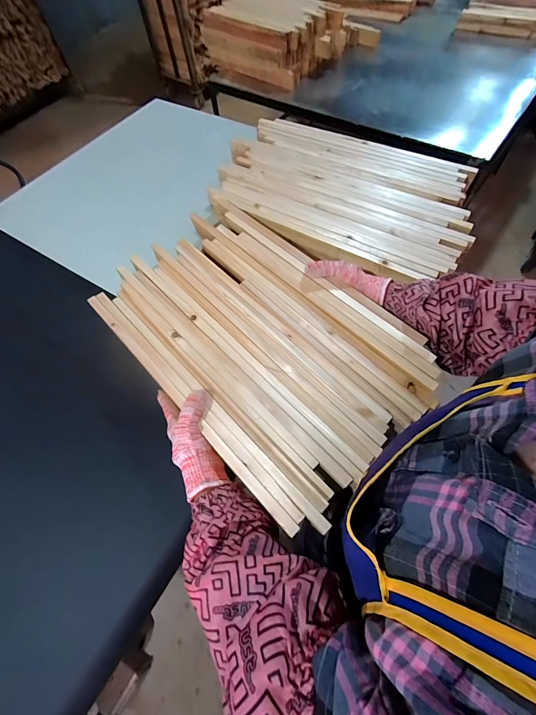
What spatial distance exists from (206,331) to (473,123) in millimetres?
1460

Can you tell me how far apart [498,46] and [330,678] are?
228.7 cm

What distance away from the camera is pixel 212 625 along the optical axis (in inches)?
11.63

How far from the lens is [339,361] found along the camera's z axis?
1.515 ft

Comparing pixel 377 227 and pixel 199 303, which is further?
pixel 377 227

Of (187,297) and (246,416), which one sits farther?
(187,297)

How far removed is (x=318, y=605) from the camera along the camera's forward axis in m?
0.264

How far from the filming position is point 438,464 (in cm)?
22.7

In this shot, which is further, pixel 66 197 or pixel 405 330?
pixel 66 197

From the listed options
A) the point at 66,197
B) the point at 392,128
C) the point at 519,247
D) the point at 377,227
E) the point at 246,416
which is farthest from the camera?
the point at 519,247

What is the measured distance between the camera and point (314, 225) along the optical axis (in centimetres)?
58.7

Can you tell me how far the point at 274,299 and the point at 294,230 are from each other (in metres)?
0.170

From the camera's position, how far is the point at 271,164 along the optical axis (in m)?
0.681

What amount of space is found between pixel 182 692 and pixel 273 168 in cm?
160.6

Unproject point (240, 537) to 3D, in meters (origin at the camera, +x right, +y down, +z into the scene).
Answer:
(-0.030, 0.197, 0.332)

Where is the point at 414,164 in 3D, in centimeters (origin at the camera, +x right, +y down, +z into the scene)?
(31.5, -41.3, 65.2)

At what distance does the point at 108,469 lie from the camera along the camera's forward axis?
0.615 m

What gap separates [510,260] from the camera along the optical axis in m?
1.751

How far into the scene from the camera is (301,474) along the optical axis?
38.2cm

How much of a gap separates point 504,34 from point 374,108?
86.2 centimetres

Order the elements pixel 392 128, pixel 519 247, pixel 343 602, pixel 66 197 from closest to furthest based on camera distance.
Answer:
pixel 343 602
pixel 66 197
pixel 392 128
pixel 519 247

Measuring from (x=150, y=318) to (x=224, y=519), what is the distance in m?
0.334

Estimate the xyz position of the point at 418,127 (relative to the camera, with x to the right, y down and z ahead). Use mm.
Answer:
(593, -905, 1196)
